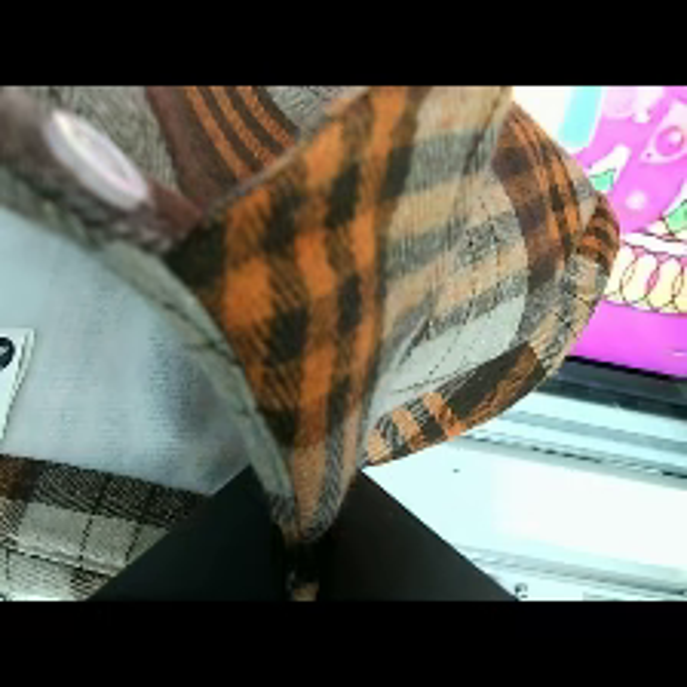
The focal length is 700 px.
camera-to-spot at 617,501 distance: 45.5 centimeters
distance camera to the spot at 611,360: 41.3 centimeters
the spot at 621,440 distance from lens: 43.8 centimeters
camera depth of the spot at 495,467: 44.9 centimeters
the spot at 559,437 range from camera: 43.9 centimeters
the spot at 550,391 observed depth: 42.7 centimeters
